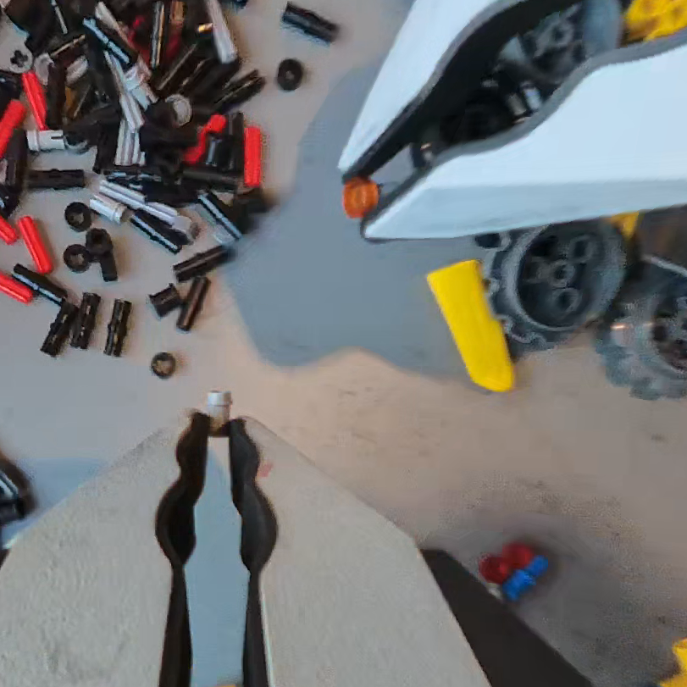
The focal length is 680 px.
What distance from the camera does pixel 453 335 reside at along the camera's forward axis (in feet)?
0.695

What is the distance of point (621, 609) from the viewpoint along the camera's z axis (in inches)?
8.60

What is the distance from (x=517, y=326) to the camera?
0.214 m

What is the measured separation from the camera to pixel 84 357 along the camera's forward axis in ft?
0.633

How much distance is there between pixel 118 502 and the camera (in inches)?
3.81

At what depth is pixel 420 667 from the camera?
0.075m

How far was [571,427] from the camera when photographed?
0.730ft

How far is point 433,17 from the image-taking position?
0.130m

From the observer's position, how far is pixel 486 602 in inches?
3.40
